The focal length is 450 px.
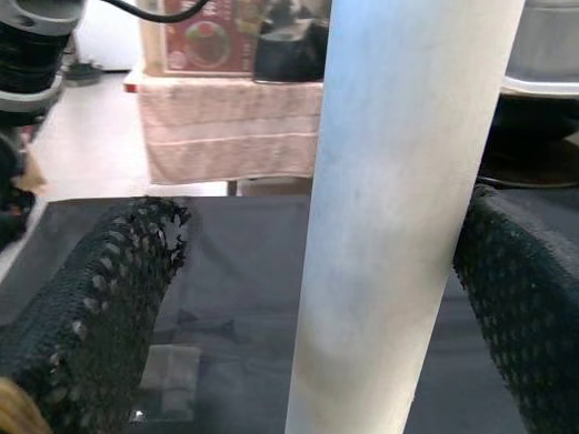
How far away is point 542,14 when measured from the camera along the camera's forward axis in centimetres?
56.1

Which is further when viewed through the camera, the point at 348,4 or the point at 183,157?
the point at 183,157

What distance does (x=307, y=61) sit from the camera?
89.9cm

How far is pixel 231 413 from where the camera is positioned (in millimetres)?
259

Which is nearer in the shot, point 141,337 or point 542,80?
point 141,337

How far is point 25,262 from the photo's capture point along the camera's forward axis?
35.5cm

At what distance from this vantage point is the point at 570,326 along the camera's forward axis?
0.063 m

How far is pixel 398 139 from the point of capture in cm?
7.4

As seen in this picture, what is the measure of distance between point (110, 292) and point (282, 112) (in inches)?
34.88

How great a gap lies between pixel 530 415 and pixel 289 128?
89.7 centimetres

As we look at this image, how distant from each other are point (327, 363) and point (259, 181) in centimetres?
91.5

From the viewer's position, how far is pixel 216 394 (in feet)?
0.881

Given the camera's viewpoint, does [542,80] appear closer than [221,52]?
Yes

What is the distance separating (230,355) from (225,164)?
70.5 cm

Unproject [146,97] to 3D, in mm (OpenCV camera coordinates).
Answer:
(-282, -236, 874)

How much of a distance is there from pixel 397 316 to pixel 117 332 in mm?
52

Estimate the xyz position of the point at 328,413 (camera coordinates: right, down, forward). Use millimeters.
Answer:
(8, 43, 100)

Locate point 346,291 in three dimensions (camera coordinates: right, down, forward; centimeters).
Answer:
(1.1, 1.4, 8.7)

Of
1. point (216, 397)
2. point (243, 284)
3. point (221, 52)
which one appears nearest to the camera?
point (216, 397)

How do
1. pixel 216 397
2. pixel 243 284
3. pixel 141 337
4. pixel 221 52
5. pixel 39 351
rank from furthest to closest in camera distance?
pixel 221 52
pixel 243 284
pixel 216 397
pixel 141 337
pixel 39 351

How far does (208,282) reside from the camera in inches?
13.96

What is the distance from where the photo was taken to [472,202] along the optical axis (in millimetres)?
88
